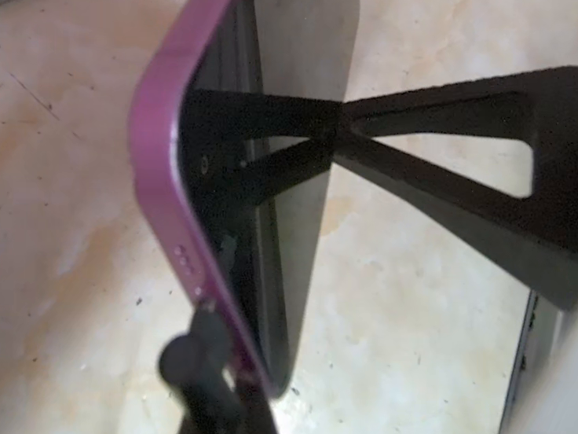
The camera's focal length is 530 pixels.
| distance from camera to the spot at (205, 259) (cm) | 8.0 |
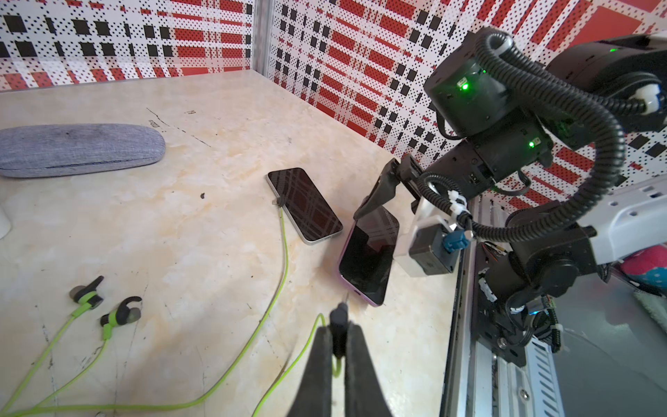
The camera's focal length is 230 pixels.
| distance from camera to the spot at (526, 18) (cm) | 44.2 |
